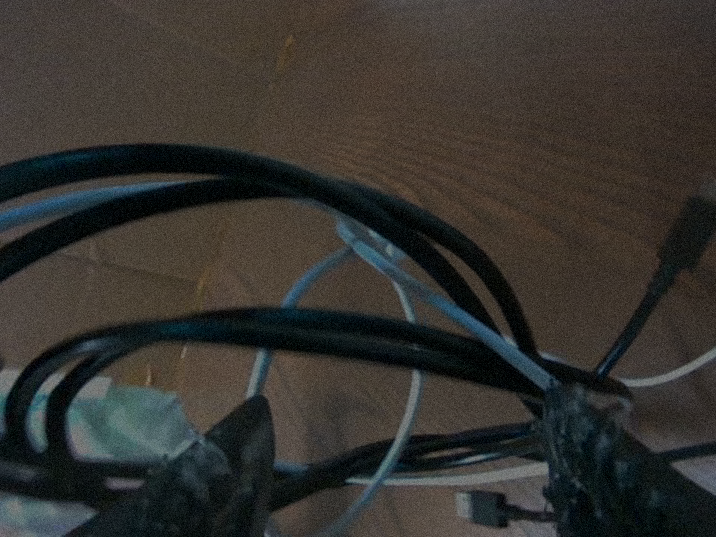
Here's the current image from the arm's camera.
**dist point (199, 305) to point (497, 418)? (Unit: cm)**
69.5

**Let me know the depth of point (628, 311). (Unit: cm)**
26.3

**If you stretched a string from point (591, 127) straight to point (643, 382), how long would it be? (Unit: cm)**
16.8

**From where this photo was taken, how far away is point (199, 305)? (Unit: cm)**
90.1

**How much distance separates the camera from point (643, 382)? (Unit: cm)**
24.7

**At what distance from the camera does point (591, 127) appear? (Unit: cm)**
31.1

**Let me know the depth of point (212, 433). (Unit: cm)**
8.5

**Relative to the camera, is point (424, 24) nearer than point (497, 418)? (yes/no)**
No.

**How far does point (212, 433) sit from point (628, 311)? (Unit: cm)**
25.2

